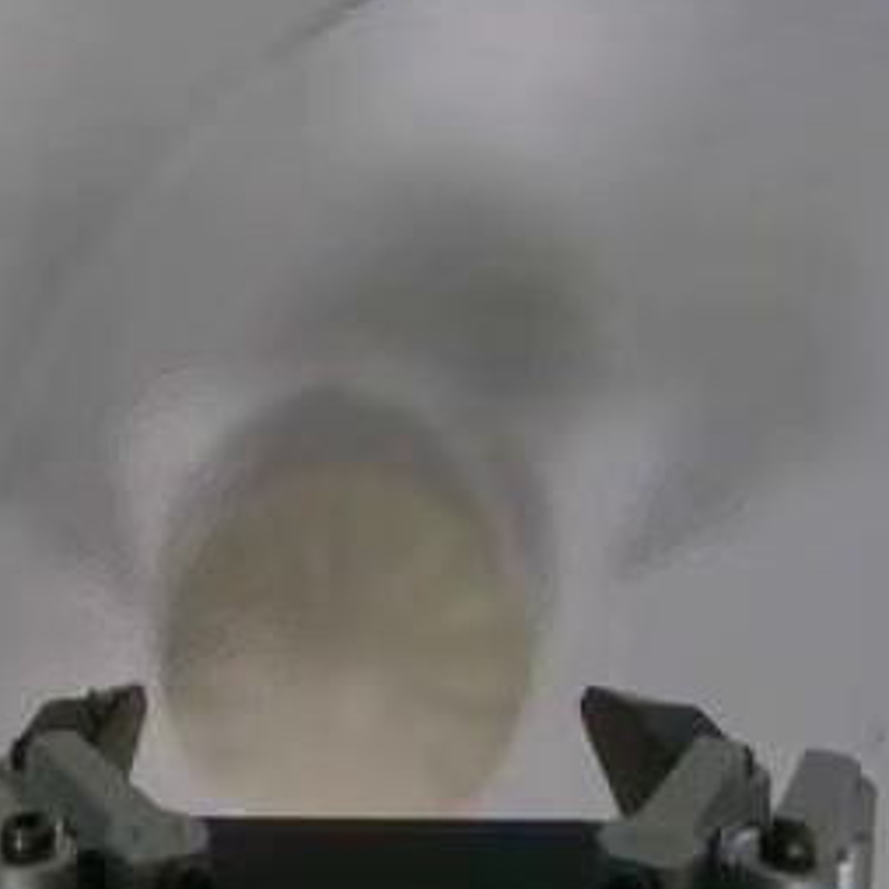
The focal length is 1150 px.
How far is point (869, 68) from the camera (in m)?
0.252
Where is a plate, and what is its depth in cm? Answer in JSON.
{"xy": [862, 320], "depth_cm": 26.5}
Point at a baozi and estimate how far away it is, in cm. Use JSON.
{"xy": [344, 610], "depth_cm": 23.9}
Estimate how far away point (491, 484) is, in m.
0.262
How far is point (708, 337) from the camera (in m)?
0.264
